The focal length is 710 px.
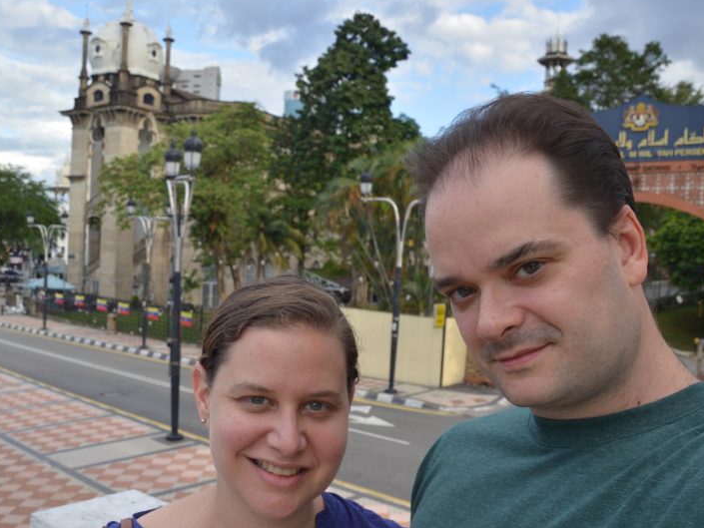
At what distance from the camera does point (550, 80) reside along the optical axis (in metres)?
35.8

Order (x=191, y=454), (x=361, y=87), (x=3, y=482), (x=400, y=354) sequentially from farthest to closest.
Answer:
(x=361, y=87) → (x=400, y=354) → (x=191, y=454) → (x=3, y=482)

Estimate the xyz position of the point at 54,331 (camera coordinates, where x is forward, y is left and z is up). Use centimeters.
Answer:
(2634, 1147, -261)

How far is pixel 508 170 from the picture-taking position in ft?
4.17

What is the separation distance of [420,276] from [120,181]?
13.4 metres

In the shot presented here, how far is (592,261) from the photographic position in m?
1.25

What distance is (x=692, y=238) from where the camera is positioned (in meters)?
27.5

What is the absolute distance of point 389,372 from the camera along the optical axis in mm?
16806

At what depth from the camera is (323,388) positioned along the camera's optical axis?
1454mm

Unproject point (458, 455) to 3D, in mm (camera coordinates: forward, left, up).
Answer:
(1561, -235, -423)

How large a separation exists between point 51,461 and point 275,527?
9.57 meters

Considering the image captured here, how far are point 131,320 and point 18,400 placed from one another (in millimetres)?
12765

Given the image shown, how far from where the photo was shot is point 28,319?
31.2 m

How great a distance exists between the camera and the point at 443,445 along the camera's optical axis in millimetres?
1667

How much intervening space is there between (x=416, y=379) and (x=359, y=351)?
53.8ft

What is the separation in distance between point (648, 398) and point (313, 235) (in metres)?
26.6

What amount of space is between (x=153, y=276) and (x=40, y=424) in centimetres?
2746

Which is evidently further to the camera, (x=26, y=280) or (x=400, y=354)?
(x=26, y=280)

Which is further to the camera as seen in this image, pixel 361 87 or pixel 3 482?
pixel 361 87

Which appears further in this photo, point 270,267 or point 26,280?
point 26,280

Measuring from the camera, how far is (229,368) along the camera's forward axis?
4.80ft

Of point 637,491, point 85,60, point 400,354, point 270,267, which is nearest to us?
point 637,491

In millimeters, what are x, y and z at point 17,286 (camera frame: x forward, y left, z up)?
(43941, 21546, -1458)
